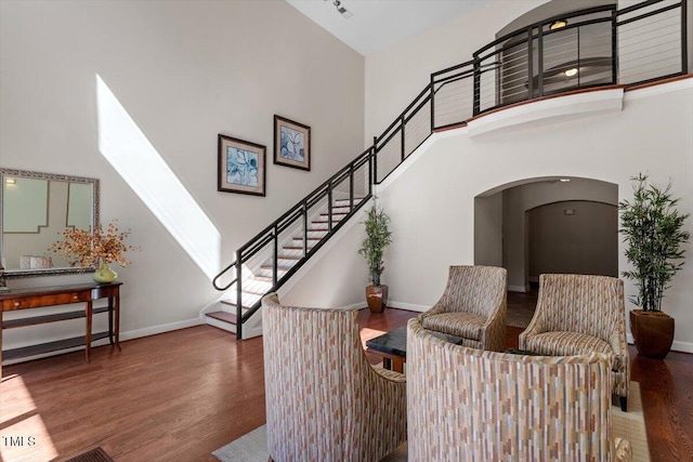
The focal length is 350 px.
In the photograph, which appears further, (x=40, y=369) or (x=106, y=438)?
(x=40, y=369)

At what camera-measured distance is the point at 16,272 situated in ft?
11.6

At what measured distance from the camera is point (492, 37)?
6.51 metres

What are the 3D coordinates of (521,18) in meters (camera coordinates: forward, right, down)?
(6.66, 3.33, -4.05)

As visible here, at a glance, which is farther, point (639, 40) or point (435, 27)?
point (435, 27)

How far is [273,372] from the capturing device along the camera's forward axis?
5.96 feet

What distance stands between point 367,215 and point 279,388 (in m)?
4.67

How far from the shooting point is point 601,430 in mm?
958

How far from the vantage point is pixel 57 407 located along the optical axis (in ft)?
8.71

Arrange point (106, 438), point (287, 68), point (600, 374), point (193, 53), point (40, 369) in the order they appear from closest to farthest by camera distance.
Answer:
point (600, 374), point (106, 438), point (40, 369), point (193, 53), point (287, 68)

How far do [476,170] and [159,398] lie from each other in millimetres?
4890

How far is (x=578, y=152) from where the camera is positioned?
14.9ft

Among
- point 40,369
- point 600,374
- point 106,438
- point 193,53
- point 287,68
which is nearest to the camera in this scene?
point 600,374

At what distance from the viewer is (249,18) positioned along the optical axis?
5.72 m

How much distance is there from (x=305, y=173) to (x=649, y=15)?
5269 millimetres

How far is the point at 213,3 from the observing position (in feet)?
17.2

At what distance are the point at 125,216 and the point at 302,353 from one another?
3765 mm

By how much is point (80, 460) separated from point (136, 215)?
3066mm

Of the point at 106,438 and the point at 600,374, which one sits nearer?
the point at 600,374

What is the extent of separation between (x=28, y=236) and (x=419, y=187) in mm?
5174

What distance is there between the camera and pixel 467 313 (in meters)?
3.67

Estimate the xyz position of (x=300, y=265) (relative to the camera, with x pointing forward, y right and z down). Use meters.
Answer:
(5.04, -0.66, 0.50)

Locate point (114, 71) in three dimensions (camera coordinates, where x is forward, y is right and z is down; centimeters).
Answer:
(425, -283, -194)
